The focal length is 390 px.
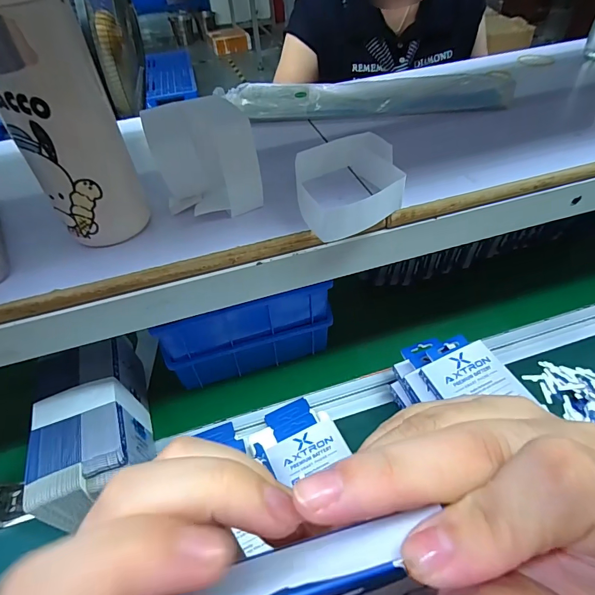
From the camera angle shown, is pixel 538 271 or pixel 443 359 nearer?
pixel 443 359

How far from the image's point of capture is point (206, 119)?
273mm

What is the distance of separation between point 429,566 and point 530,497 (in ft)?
0.091

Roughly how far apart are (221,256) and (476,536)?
0.807 feet

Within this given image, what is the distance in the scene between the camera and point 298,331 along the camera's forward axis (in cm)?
46.2

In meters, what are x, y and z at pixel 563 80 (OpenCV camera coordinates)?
(0.372, -0.303, 0.553)

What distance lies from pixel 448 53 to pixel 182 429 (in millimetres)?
905

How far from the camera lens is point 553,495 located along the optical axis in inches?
3.28

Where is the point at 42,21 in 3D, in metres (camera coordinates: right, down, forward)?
(-0.137, -0.148, 0.212)

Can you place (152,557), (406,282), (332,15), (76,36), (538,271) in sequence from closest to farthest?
(152,557) → (76,36) → (406,282) → (538,271) → (332,15)

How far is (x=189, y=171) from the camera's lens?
28.8 cm

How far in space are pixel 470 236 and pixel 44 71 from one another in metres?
0.336

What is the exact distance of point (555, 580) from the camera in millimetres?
100

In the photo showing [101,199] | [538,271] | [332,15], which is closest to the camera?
[101,199]

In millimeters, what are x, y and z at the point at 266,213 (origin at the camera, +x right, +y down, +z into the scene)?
(-28, -73, 347)

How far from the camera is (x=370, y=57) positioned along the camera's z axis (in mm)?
833

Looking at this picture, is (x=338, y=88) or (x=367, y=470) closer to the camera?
(x=367, y=470)

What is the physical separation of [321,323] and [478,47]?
0.820m

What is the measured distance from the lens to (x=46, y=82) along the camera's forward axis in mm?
225

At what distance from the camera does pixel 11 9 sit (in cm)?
19.9

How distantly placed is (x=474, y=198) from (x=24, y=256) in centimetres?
36.1

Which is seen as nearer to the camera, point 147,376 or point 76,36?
point 76,36

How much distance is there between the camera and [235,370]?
47.5 cm
